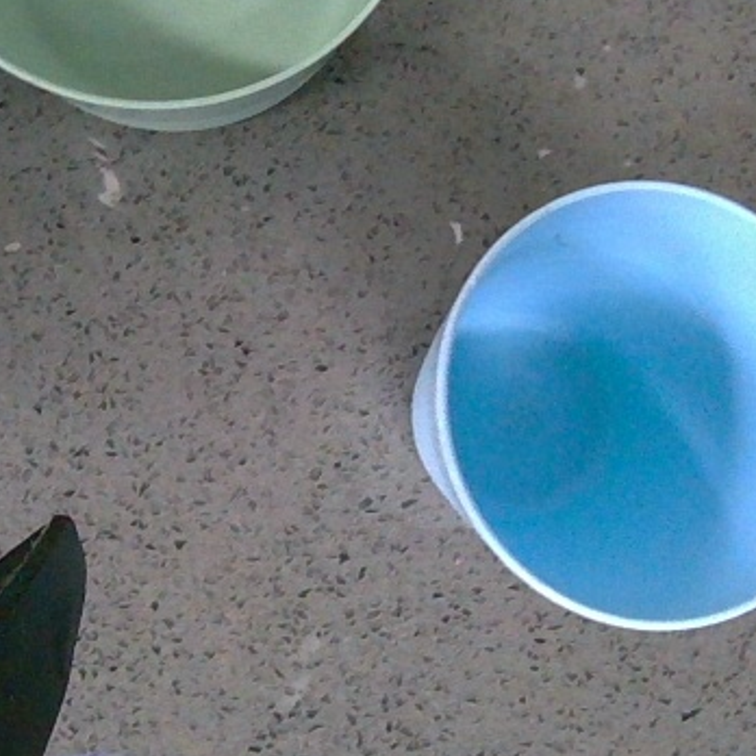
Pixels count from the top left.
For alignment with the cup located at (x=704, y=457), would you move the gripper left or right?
Right.
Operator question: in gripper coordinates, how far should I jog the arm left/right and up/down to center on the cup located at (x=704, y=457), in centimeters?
Right: 6.7 cm, down: 3.7 cm.
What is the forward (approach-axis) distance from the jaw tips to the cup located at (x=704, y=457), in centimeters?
7.1 cm.
